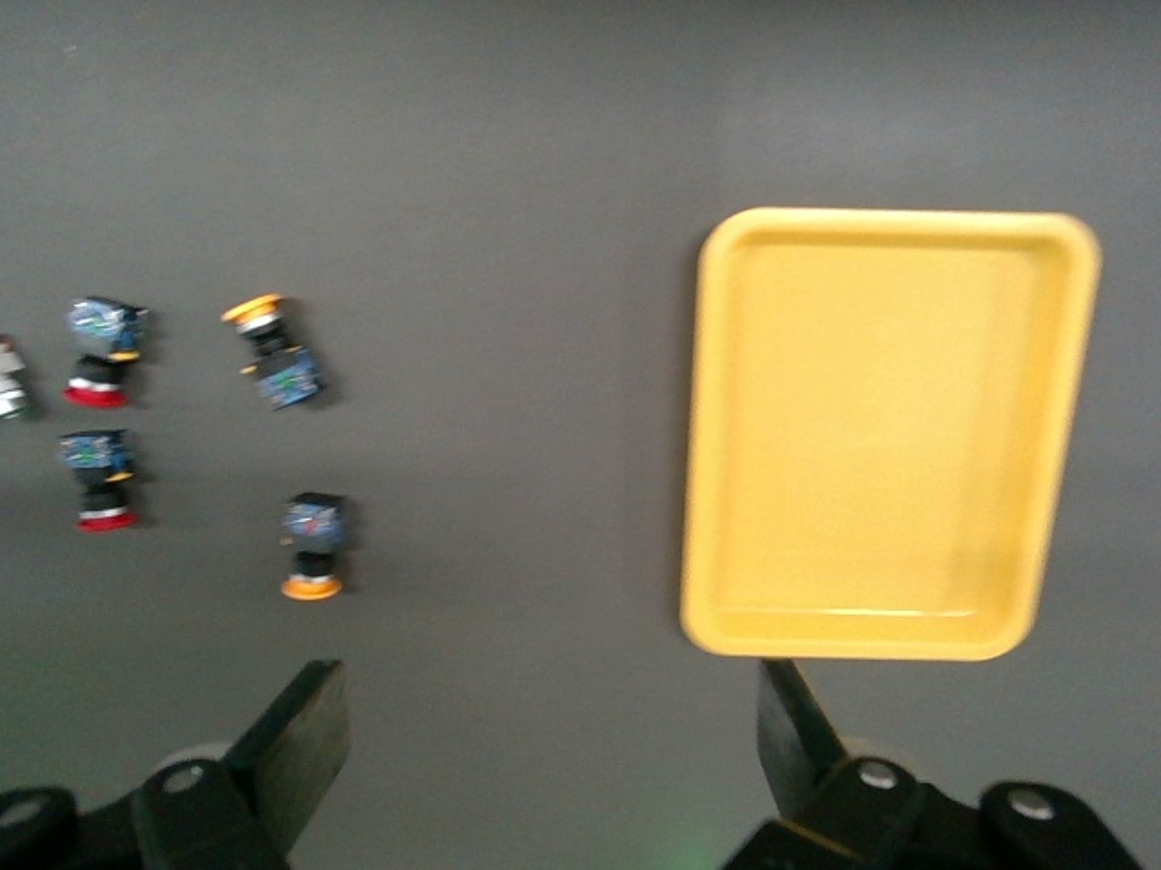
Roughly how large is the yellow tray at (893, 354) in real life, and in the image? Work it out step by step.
Real size: about 33.2 cm
Edges: (877, 656), (902, 213)
Size in pixels = sqrt((902 - 877)^2 + (656 - 213)^2) = 444 px
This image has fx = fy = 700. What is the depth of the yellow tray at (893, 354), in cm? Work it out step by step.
Depth = focal length * real size / size in pixels = 700 * 33.2 / 444 = 52.3 cm
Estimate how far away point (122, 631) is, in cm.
59.3
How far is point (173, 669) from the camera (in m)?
0.60
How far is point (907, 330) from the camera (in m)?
0.51
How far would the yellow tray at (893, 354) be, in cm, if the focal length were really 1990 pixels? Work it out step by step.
Depth = focal length * real size / size in pixels = 1990 * 33.2 / 444 = 148.8 cm
